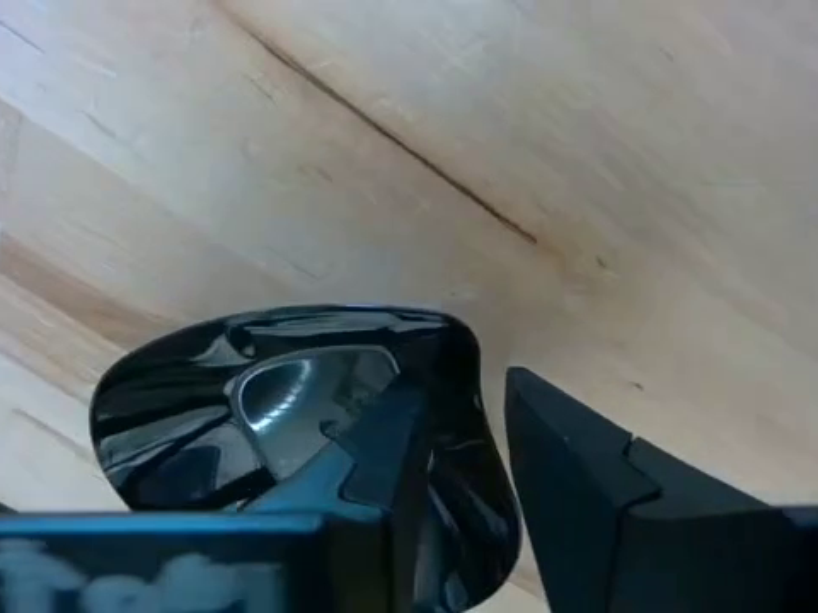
Estimate how far the rounded glossy black mini plate at pixel (300,424) sits to the left or right of the gripper tips. In cm, please. Format: JSON Positive means right. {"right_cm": -3.3}
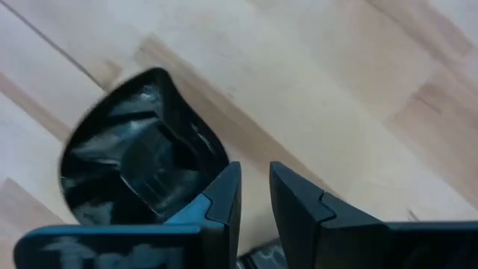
Estimate how far the plate at pixel (134,164) sits to the left or right of the gripper tips. In cm, please. Format: JSON Count right as positive. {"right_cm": -6.4}
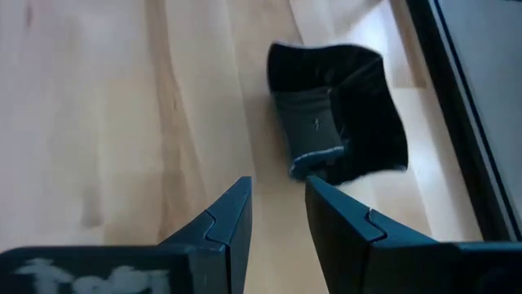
Estimate how far the black rail at pixel (457,90) sits to the left or right of the gripper tips. In cm, please. Format: JSON Use signs: + is right. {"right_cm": 16.1}
